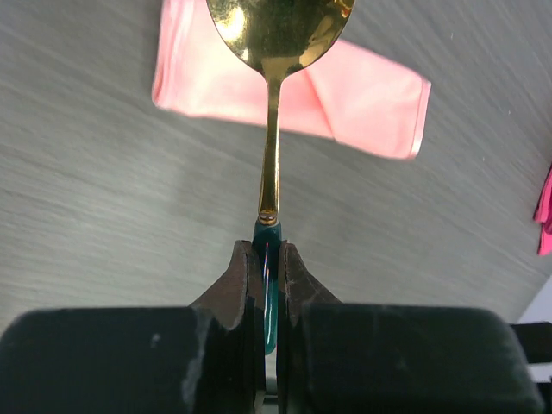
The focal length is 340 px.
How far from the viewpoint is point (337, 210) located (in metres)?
0.362

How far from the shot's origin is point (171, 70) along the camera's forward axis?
8.80 inches

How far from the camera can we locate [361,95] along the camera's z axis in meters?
0.293

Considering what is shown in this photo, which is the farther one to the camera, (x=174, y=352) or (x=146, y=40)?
(x=146, y=40)

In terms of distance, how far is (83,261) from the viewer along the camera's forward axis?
267 millimetres

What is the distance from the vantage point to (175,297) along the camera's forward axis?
31.6cm

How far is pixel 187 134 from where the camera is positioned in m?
0.265

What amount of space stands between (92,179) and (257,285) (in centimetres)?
20.2

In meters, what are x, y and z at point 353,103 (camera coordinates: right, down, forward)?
(0.066, -0.091, 0.291)

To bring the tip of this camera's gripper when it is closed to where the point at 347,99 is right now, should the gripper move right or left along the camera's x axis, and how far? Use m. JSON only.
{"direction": "right", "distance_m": 0.063}

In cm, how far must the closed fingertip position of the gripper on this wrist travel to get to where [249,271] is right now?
4.3

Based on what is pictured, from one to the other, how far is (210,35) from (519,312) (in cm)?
77.4

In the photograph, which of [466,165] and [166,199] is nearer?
[166,199]

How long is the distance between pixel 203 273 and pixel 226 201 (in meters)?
0.075

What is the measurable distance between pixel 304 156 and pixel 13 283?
0.257 m

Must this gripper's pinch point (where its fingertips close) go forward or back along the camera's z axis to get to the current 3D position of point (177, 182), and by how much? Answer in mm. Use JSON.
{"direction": "forward", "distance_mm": 127}

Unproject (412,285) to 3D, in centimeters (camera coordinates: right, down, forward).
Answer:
(19.2, 10.8, 47.6)

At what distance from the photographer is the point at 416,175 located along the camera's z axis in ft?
1.295

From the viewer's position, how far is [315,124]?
0.962ft

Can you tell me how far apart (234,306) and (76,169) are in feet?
0.708

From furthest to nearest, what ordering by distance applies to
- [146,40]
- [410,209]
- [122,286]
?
[410,209], [122,286], [146,40]

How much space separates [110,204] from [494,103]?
43.8cm

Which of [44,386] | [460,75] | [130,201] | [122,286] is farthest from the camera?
[460,75]

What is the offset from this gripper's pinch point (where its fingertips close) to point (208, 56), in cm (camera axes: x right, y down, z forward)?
(-4.4, -12.4, 8.5)

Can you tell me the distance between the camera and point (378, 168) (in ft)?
1.198

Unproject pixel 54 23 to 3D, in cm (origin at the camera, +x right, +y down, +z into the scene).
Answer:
(-13.7, -11.4, 20.6)

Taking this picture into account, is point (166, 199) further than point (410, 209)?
No
